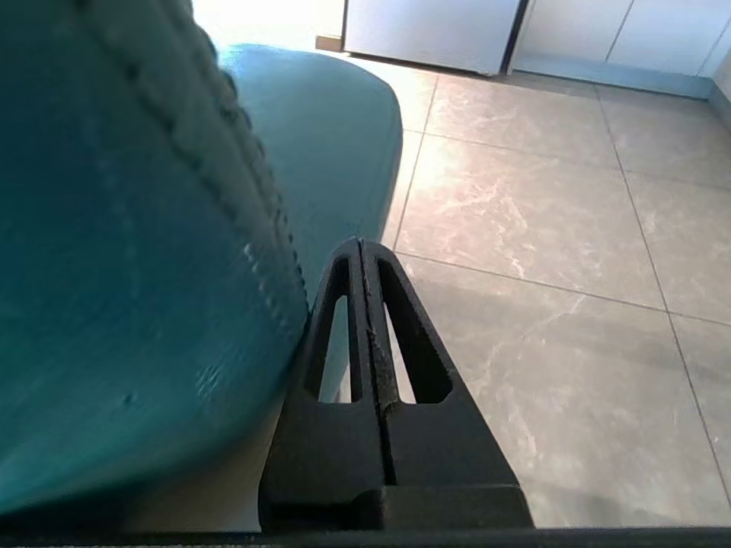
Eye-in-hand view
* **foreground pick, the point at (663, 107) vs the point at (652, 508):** the point at (652, 508)
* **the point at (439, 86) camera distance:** 189.4 cm
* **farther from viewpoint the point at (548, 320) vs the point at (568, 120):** the point at (568, 120)
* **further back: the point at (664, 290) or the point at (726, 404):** the point at (664, 290)
